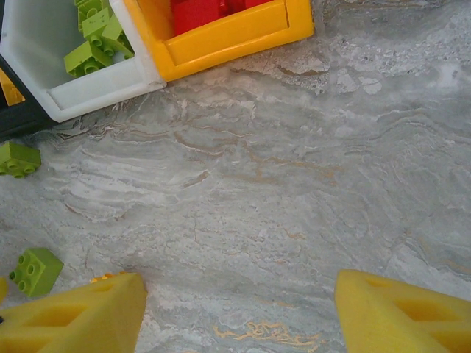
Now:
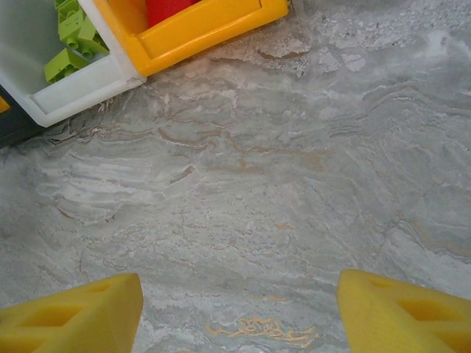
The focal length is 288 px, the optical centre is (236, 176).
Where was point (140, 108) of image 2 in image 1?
[156, 110]
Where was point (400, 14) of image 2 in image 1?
[416, 45]
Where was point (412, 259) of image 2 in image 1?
[416, 274]
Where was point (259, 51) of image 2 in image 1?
[279, 66]
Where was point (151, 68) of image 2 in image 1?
[174, 74]
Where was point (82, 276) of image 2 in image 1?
[88, 273]
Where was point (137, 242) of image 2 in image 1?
[147, 242]
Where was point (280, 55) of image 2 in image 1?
[299, 72]
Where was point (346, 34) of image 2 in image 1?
[365, 58]
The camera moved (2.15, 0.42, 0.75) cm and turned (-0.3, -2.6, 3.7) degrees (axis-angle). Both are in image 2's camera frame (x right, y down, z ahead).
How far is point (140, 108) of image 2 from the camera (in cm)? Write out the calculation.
Same point in image 1: (156, 110)
Lens distortion: small
Corrected for the turn = (156, 110) rotated by (0.3, 2.6, -3.7) degrees = (166, 114)
Disparity in x = 166 - 140 = 26 px
Pixels from centre = 166 - 236 = -70 px
Depth = (focal length × move right - pixels from centre × move ahead) / disparity = (288 × 2.15 - (-70) × 0.75) / 26 = (619.2 - (-52.5)) / 26 = 671.7 / 26 = 25.8 cm
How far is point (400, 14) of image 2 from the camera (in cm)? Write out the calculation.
Same point in image 1: (416, 45)
Lens distortion: small
Corrected for the turn = (416, 45) rotated by (0.3, 2.6, -3.7) degrees = (426, 27)
Disparity in x = 426 - 400 = 26 px
Pixels from centre = 426 - 236 = 190 px
Depth = (focal length × move right - pixels from centre × move ahead) / disparity = (288 × 2.15 - 190 × 0.75) / 26 = (619.2 - 142.5) / 26 = 476.7 / 26 = 18.3 cm
